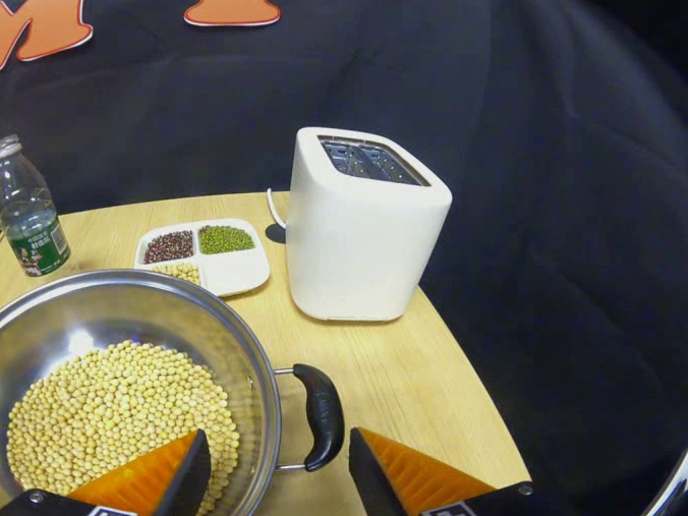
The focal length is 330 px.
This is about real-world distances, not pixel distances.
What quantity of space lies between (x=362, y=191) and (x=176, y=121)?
44.9 centimetres

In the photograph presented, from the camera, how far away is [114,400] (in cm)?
18.3

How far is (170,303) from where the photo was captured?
226 mm

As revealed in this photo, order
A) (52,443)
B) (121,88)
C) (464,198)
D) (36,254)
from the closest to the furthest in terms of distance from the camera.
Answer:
(52,443) → (36,254) → (121,88) → (464,198)

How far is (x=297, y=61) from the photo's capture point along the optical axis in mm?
500

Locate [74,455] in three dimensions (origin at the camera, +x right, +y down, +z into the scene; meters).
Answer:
(-0.184, 0.156, 0.128)

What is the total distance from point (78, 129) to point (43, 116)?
88 millimetres

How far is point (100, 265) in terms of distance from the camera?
349 millimetres

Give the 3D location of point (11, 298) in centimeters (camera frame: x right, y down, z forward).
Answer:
(-41.3, 4.2, 24.7)

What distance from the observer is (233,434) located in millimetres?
186

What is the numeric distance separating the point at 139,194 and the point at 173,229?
0.221 metres

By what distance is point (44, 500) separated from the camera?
0.116 feet

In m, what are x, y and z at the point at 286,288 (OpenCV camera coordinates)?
(-0.065, 0.039, 0.367)

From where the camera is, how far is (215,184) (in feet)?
1.992

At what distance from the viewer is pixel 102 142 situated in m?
0.446

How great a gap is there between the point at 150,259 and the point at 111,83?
0.391 meters

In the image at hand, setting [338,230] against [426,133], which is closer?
[338,230]

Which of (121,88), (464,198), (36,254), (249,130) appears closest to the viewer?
(36,254)

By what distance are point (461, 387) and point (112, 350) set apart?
12.97 inches

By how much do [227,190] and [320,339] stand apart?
458 millimetres

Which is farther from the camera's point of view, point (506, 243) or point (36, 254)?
point (506, 243)

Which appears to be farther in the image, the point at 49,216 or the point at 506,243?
the point at 506,243

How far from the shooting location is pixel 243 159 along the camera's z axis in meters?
0.601
